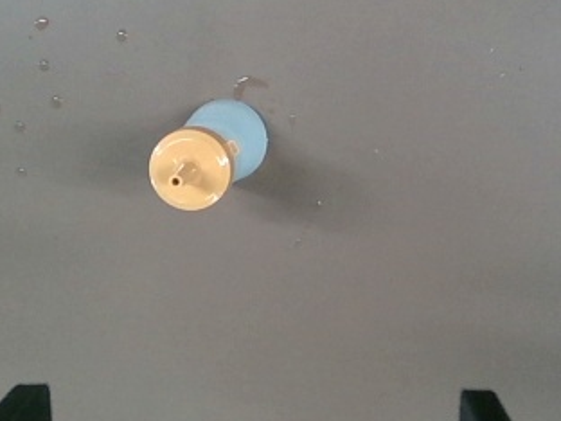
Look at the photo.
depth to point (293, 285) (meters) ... 0.631
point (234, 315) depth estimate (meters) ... 0.641
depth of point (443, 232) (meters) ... 0.610
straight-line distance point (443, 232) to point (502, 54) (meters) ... 0.162
